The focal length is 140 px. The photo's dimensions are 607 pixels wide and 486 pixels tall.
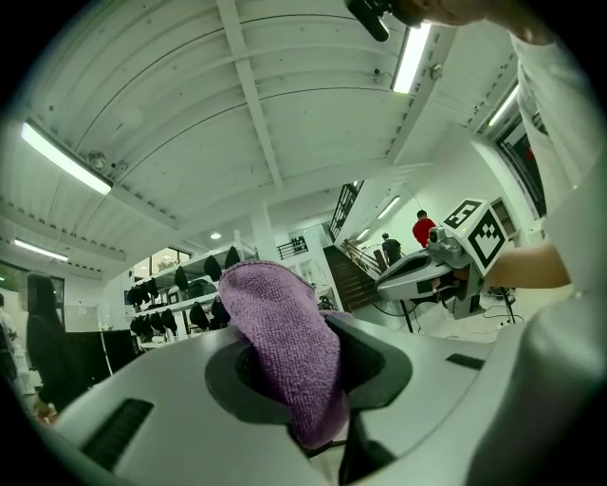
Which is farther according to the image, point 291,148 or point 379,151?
point 379,151

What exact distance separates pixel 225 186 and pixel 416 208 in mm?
4250

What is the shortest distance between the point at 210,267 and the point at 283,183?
1.565 m

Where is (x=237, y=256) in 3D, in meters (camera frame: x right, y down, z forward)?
(-0.652, 0.108, 1.284)

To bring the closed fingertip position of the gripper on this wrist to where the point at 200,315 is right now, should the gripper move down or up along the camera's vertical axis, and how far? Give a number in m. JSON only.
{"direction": "down", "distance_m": 0.609}

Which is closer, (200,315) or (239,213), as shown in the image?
(200,315)

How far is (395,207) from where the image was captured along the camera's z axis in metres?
3.896

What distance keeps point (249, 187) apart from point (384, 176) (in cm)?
241.1

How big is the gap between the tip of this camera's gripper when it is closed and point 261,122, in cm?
157.3

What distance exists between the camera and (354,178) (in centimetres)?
219.9

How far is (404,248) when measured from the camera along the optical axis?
3.947 metres

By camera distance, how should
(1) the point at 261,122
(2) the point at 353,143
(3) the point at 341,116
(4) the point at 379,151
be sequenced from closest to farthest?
(1) the point at 261,122 → (3) the point at 341,116 → (2) the point at 353,143 → (4) the point at 379,151

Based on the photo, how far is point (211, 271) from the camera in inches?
48.13

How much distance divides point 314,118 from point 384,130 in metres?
1.136

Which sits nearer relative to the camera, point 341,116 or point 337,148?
point 341,116

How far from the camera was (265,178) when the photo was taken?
6.511 ft

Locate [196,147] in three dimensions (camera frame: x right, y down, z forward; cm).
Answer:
(-117.9, -105.6, 114.5)

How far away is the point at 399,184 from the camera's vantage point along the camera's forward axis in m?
3.232

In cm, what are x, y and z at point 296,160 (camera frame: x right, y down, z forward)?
(-13.9, -119.5, 185.2)

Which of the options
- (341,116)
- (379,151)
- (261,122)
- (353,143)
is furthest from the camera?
(379,151)

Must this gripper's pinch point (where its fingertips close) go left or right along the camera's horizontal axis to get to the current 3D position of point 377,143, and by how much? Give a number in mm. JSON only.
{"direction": "right", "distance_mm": 1115}

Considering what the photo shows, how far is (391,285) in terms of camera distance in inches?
7.35

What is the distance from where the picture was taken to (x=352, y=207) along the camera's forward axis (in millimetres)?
4135

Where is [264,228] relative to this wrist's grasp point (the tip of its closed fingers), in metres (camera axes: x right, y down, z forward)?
(-0.600, -0.294, 1.855)

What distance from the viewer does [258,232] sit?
6.329 ft

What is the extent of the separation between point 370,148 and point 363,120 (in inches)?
23.58

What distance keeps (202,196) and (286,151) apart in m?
1.404
